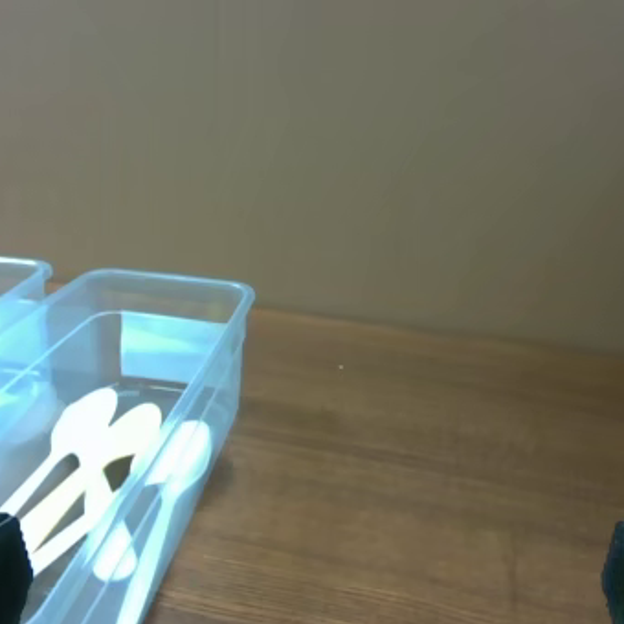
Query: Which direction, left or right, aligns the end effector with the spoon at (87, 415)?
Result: left
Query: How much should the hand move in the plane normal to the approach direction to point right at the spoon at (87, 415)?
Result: left 0.162 metres; down 0.157 metres
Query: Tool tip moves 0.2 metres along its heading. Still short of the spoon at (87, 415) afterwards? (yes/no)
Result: yes
